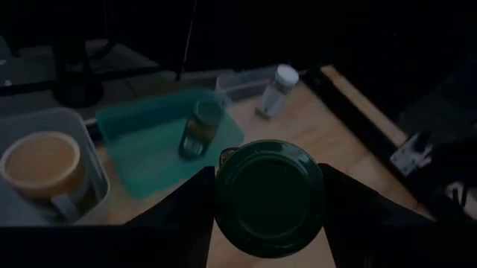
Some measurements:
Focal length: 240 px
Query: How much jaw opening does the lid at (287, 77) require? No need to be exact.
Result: 4 cm
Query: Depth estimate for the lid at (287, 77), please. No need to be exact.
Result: 45 cm
